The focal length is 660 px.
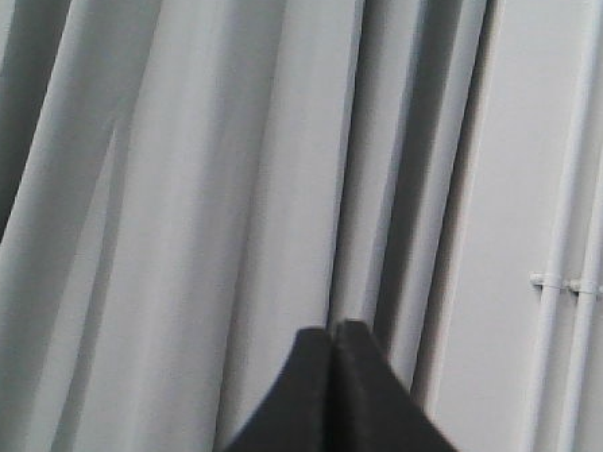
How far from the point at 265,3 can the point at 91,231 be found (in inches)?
13.80

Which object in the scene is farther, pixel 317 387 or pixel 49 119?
pixel 49 119

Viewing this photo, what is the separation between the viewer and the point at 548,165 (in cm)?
82.4

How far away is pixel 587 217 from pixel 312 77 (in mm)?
388

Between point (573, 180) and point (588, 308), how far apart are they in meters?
0.16

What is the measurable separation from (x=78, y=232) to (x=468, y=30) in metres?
0.55

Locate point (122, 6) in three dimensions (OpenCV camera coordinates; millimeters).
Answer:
(-215, -264, 798)

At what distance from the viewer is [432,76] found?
83.3 cm

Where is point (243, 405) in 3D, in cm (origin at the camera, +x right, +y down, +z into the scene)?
(-6.9, 21.5, 81.3)

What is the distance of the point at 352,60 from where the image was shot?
79.3 cm

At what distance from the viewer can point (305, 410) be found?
0.09m

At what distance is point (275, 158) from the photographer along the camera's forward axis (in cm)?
82.9

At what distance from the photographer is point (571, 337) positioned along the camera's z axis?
2.665 ft

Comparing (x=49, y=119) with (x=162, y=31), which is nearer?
(x=49, y=119)

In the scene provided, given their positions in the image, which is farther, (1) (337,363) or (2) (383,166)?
(2) (383,166)

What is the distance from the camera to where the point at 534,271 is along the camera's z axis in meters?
0.82

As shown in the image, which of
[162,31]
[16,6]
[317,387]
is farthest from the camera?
[162,31]

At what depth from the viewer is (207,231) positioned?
0.79 meters

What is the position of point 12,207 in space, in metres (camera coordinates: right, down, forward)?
(-0.320, -0.022, 0.760)

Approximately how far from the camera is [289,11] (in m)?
0.84

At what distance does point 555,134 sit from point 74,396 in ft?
2.19

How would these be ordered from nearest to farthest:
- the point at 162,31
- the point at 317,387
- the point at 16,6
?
the point at 317,387 → the point at 16,6 → the point at 162,31

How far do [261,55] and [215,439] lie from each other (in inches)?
18.43
